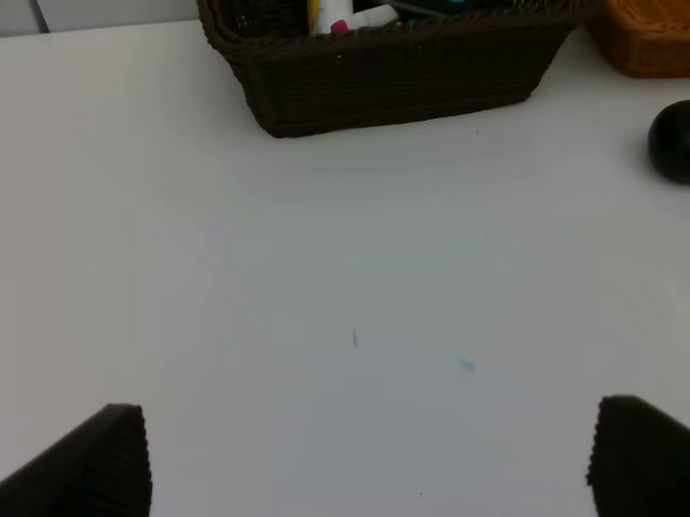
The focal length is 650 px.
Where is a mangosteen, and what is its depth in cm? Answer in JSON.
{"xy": [674, 141], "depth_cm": 49.5}
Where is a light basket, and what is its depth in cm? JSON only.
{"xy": [647, 44], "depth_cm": 55.8}
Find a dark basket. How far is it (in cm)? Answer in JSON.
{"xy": [388, 70], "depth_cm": 49.7}
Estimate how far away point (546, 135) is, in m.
0.56
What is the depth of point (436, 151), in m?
0.54
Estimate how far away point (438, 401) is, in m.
0.41
